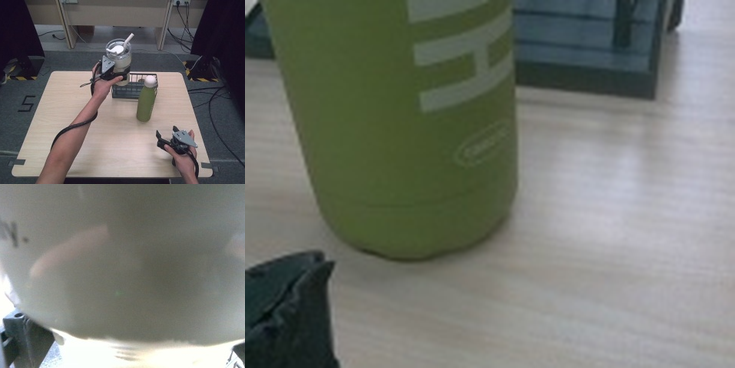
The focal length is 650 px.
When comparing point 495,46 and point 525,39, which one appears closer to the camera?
point 495,46

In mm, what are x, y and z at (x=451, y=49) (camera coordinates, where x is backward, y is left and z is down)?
(-175, 10, -35)

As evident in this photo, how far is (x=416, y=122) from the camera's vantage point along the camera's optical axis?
0.18 meters

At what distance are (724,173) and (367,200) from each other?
0.443ft

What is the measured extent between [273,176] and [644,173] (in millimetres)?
146

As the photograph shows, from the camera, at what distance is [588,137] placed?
0.897 ft

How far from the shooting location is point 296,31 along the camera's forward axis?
0.18 meters

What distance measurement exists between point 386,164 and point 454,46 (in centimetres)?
4.0

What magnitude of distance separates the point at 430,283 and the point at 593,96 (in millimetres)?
143

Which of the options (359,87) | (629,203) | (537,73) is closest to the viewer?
(359,87)

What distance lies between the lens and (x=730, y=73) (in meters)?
0.32

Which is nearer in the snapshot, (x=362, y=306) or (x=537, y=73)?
(x=362, y=306)

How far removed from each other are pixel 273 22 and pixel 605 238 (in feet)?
0.39

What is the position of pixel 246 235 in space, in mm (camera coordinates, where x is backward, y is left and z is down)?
(-229, 85, 19)

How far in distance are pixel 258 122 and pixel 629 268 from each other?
0.19 m

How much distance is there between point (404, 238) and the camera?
20.3 centimetres

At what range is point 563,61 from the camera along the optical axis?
0.31 meters

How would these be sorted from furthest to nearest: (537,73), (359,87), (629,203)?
1. (537,73)
2. (629,203)
3. (359,87)

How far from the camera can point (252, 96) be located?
0.33m

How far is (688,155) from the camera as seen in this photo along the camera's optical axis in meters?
0.26

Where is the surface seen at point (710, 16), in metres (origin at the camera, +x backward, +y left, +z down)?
(-0.390, -0.132, -0.100)

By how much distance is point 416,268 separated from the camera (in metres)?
0.21
